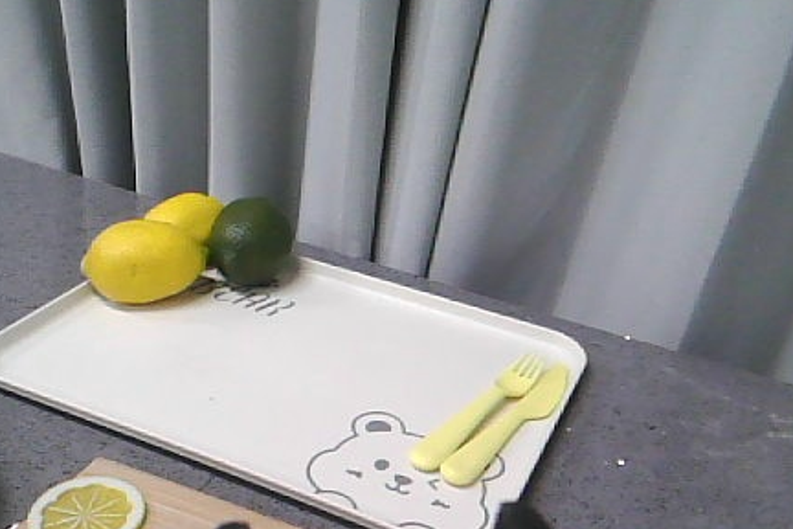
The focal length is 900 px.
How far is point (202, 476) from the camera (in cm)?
53.9
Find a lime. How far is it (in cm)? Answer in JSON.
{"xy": [250, 243], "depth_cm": 70.1}
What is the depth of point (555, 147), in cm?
73.3
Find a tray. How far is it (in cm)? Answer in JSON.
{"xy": [303, 386], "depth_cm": 62.5}
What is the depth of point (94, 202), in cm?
85.5
